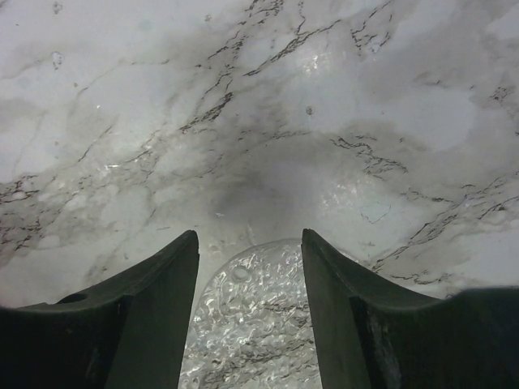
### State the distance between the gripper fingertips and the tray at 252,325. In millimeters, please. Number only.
74

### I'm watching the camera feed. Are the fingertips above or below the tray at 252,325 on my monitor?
above

